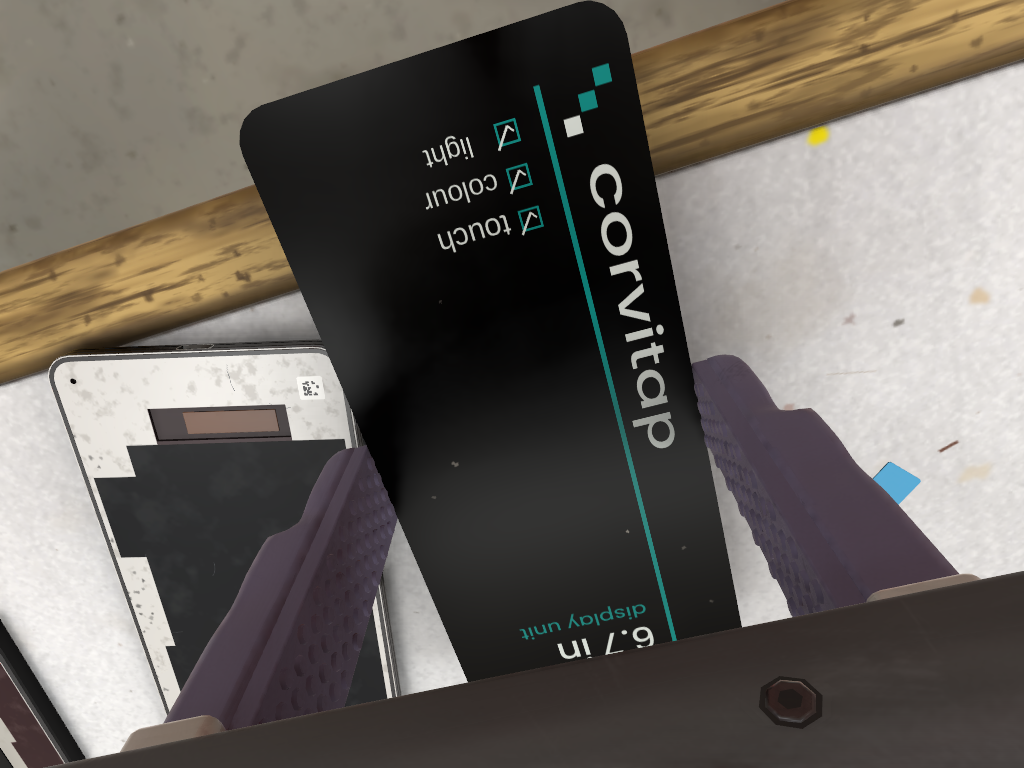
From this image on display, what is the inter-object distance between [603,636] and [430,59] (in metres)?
0.137

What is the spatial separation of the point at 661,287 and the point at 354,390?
67mm

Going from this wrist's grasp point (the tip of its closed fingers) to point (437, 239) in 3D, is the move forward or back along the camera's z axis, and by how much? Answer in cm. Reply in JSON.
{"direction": "back", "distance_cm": 2.2}

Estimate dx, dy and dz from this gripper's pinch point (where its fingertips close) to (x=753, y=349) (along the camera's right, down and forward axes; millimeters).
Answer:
(53, -21, 11)

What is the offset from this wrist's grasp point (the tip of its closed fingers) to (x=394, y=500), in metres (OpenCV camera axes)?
(-0.033, 0.014, 0.003)

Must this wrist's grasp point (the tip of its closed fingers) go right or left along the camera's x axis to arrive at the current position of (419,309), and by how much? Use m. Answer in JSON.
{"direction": "left", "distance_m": 0.024}

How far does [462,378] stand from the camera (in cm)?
14.2

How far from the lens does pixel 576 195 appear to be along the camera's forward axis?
12.7 cm

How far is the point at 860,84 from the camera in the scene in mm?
138

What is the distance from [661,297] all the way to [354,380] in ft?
0.215

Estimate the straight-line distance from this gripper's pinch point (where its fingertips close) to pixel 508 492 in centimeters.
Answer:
1.3

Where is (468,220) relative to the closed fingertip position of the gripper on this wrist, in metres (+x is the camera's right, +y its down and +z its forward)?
(-0.014, -0.044, -0.023)

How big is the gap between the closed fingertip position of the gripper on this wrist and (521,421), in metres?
0.008

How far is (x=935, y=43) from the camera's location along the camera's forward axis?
13.5 centimetres

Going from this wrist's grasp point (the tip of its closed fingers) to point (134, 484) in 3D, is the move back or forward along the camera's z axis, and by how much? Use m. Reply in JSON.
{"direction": "forward", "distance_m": 0.021}

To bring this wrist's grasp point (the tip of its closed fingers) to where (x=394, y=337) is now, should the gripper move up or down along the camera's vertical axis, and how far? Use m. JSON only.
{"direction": "up", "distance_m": 0.023}

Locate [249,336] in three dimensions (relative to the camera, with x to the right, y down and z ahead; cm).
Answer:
(-6.4, -1.2, 16.5)

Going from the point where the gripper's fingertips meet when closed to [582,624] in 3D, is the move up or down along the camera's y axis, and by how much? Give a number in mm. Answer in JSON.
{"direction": "down", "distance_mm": 47}

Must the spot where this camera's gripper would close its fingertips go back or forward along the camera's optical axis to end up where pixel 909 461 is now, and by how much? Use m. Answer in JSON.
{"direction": "forward", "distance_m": 0.023}

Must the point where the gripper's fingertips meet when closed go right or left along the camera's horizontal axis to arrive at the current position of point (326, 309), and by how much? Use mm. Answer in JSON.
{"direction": "left", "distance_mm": 43}
